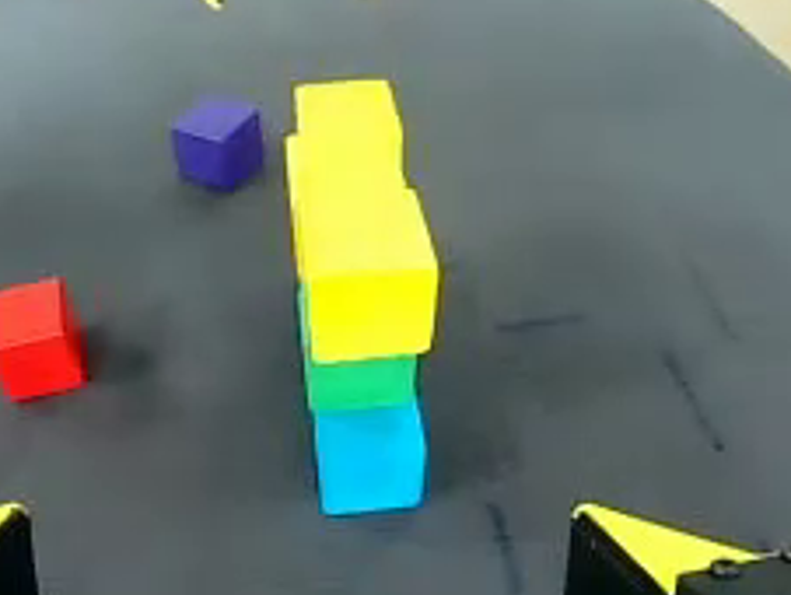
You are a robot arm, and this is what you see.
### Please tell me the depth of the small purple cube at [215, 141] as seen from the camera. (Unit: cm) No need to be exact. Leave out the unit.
32

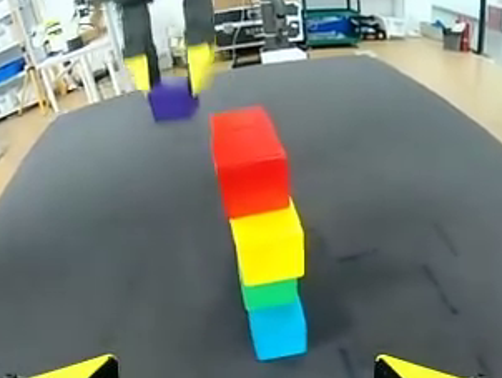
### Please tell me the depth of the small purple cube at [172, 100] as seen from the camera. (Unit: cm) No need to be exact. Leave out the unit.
25

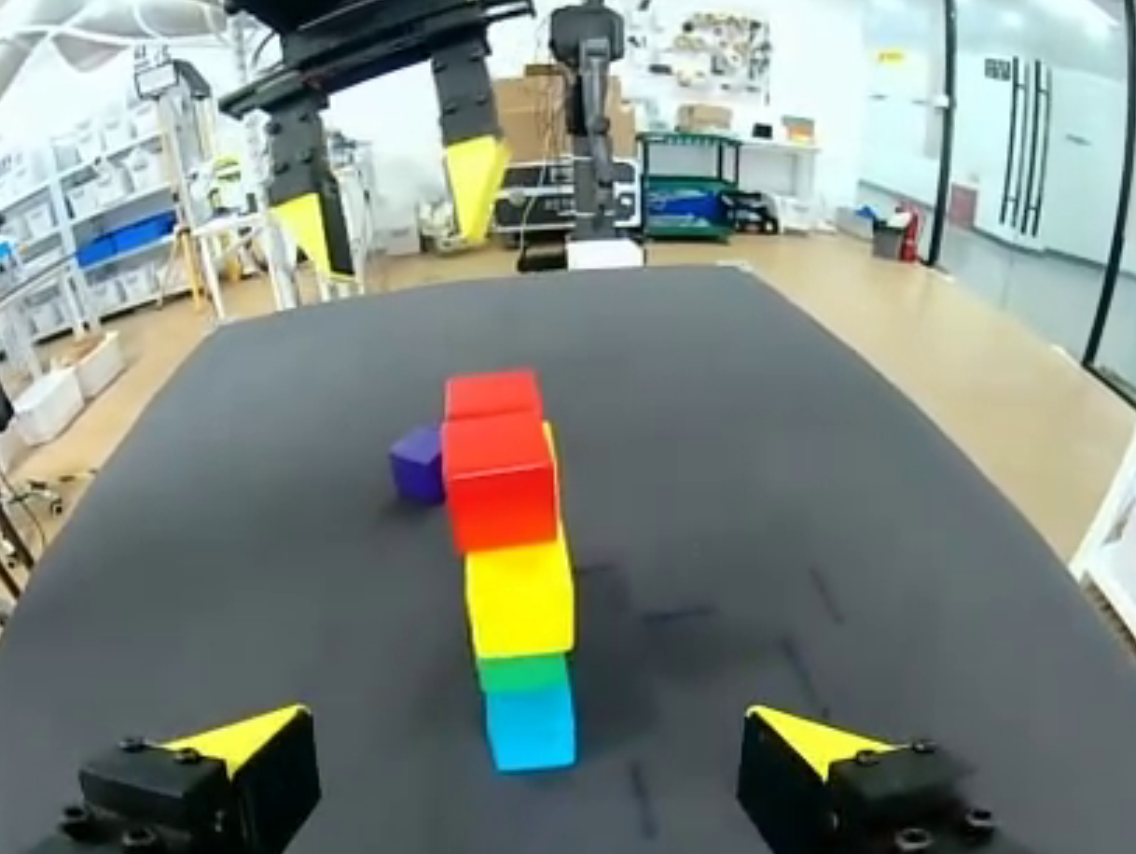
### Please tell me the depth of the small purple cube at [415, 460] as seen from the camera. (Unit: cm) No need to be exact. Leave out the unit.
32

